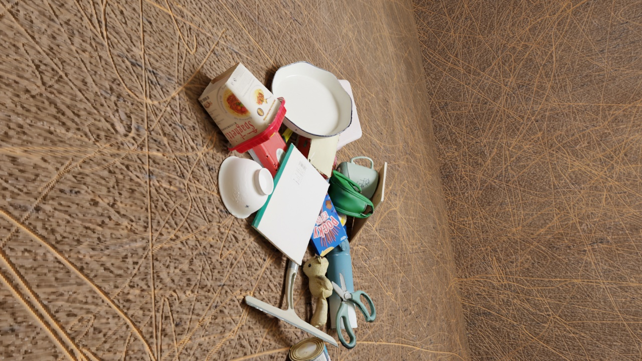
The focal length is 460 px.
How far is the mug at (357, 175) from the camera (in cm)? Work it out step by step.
Edges: (339, 164), (372, 195)
Real size across the view ≈ 12.7 cm
Size in the image = √((372 − 339)² + (195 − 164)²) = 45 px
Distance from the camera = focal length × real size / size in the image = 460 × 12.7 / 45 = 129.8 cm
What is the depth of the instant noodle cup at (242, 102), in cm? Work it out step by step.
Edges: (225, 71), (267, 140)
Real size across the view ≈ 14.7 cm
Size in the image = √((267 − 225)² + (140 − 71)²) = 81 px
Distance from the camera = focal length × real size / size in the image = 460 × 14.7 / 81 = 83.5 cm
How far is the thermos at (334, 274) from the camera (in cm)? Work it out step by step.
Edges: (346, 239), (353, 328)
Real size across the view ≈ 21.8 cm
Size in the image = √((353 − 346)² + (328 − 239)²) = 89 px
Distance from the camera = focal length × real size / size in the image = 460 × 21.8 / 89 = 112.7 cm
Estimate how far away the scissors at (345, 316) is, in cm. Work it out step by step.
Edges: (341, 274), (348, 348)
Real size across the view ≈ 17.3 cm
Size in the image = √((348 − 341)² + (348 − 274)²) = 74 px
Distance from the camera = focal length × real size / size in the image = 460 × 17.3 / 74 = 107.5 cm
